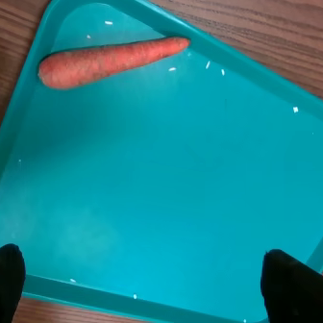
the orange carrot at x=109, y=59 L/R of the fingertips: left
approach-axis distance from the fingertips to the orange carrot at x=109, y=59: 18.6 centimetres
